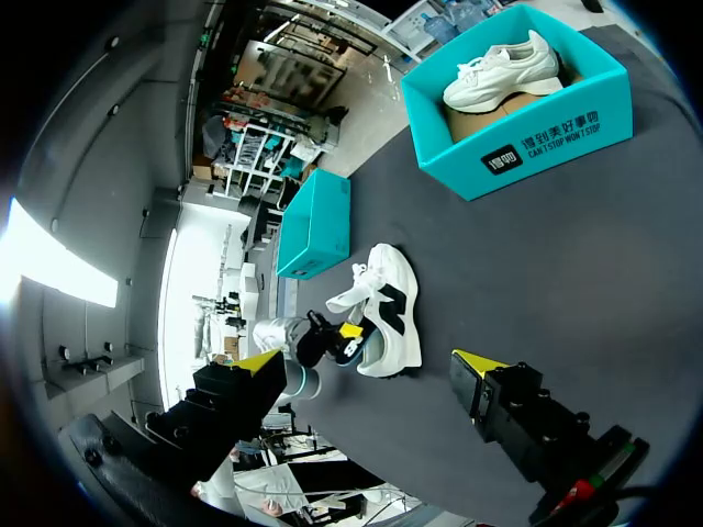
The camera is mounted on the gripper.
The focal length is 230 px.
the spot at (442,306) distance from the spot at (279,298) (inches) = 48.6
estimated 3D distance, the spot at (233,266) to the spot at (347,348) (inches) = 173.8
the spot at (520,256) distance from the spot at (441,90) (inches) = 16.7
